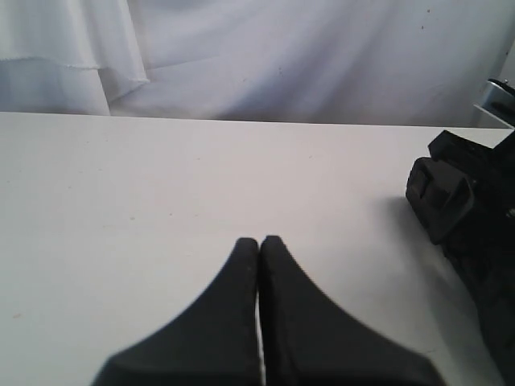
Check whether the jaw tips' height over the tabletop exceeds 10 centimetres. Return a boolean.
true
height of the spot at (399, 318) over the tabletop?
0.0 centimetres
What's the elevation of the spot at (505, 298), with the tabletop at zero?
6.0 centimetres
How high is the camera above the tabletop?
27.7 centimetres
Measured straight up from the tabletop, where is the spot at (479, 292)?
4.0 centimetres
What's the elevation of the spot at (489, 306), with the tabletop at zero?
4.5 centimetres
